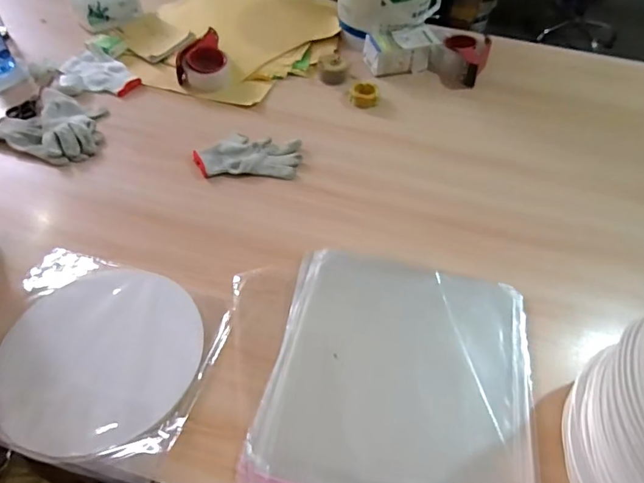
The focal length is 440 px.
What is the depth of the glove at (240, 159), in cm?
81.2
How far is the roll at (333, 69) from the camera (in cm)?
100.7
